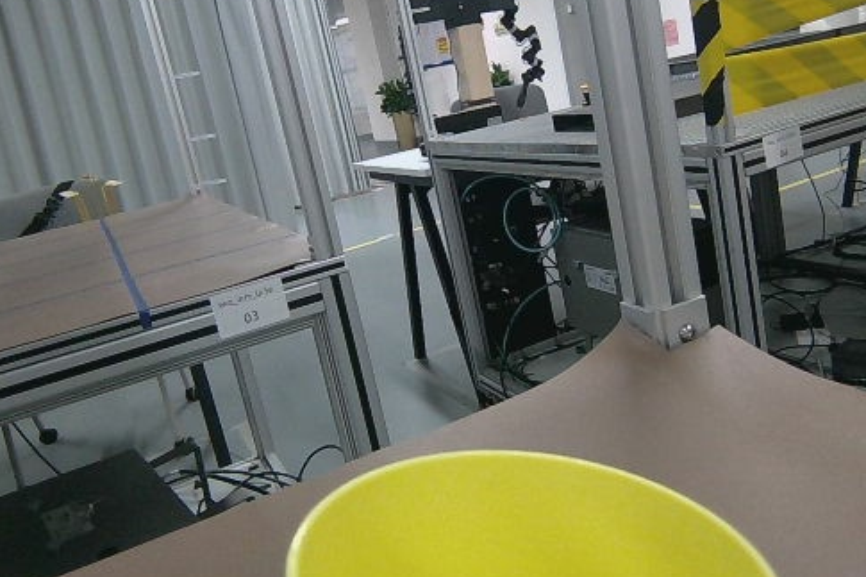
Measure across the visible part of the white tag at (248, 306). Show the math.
Actual span: about 8.1 cm
Edges: (215, 317), (285, 296)
Span in the image = sqrt((285 - 215)^2 + (317 - 296)^2) = 73 px
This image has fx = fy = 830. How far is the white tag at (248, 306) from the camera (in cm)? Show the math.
Distance from the camera = focal length * actual span / span in the image = 830 * 8.1 / 73 = 92.1 cm
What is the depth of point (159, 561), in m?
0.349
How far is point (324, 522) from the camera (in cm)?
16.6
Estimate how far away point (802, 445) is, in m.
0.332
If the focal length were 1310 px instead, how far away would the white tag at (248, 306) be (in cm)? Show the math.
Distance from the camera = focal length * actual span / span in the image = 1310 * 8.1 / 73 = 145.4 cm
